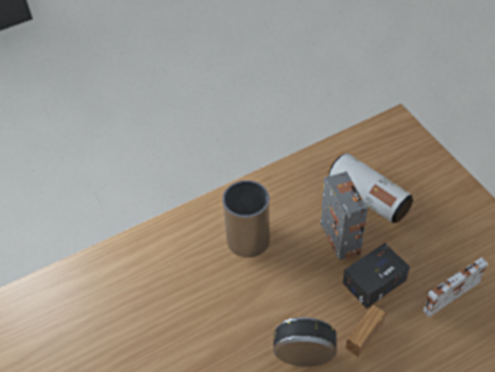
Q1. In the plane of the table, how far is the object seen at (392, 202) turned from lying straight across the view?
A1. Approximately 44 degrees

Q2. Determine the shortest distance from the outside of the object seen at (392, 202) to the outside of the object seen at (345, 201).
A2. Approximately 34 millimetres

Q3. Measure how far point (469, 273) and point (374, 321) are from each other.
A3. Approximately 153 millimetres

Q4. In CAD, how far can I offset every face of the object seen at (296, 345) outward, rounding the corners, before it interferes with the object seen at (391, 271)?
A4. Approximately 80 millimetres

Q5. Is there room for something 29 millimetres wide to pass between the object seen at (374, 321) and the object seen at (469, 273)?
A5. Yep

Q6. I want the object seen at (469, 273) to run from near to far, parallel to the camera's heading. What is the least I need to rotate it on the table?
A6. Approximately 59 degrees

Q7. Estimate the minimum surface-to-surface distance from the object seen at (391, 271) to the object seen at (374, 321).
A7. Approximately 13 millimetres

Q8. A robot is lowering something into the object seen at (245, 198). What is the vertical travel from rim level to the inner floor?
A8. Approximately 100 millimetres

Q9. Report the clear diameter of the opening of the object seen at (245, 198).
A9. Approximately 62 millimetres

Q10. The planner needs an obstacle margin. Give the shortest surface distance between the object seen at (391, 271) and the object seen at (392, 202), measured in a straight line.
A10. Approximately 54 millimetres

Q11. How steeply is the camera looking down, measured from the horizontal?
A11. Approximately 51 degrees

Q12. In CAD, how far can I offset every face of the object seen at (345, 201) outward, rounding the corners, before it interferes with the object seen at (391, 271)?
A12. Approximately 24 millimetres

